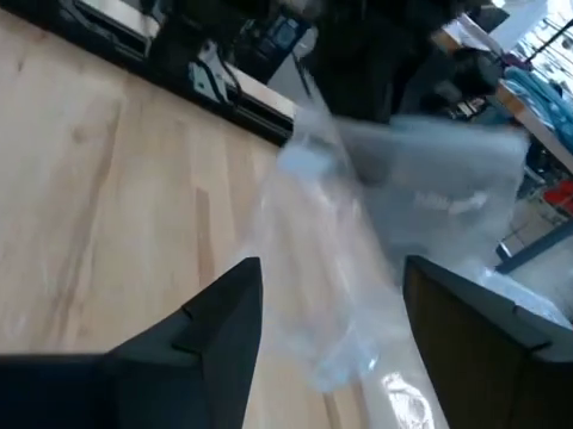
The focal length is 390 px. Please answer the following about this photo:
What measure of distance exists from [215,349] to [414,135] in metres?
0.157

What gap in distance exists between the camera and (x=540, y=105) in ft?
4.856

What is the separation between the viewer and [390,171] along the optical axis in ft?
0.653

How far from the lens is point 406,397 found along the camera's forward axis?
0.416m

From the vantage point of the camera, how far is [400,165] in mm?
196

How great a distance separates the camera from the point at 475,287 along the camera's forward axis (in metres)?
0.082

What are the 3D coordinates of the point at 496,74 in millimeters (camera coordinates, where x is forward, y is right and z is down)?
(249, 137, -92)

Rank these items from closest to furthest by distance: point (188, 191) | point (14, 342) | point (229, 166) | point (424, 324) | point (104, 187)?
1. point (424, 324)
2. point (14, 342)
3. point (104, 187)
4. point (188, 191)
5. point (229, 166)

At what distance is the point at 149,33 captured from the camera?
540mm

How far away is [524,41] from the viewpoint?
3714 mm

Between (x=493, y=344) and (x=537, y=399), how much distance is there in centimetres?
1.1

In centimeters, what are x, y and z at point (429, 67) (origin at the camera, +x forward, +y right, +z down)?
(21.0, 7.8, -8.1)

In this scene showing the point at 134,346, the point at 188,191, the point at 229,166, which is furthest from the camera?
the point at 229,166

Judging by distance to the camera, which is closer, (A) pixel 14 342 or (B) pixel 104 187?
(A) pixel 14 342

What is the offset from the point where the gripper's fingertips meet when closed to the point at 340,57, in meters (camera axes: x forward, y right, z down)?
(0.096, 0.016, -0.101)

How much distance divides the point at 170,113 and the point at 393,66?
34.7 cm

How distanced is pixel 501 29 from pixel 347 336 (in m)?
4.322

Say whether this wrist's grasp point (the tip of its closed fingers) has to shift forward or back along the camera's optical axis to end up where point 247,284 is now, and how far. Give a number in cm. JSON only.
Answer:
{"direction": "back", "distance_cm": 2.0}

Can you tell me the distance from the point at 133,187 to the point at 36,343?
167mm

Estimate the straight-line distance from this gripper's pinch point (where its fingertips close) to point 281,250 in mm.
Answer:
337

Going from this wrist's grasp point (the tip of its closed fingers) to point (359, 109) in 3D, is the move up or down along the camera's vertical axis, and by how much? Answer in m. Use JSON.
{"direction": "up", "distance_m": 0.074}

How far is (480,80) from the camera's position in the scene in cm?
23.9

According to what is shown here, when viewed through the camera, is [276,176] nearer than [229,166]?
No

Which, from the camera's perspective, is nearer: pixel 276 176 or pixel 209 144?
pixel 209 144

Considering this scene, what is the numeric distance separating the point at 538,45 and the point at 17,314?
4.608 meters

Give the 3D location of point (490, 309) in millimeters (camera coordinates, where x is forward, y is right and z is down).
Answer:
(73, 39, 18)

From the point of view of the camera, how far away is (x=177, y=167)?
0.424 metres
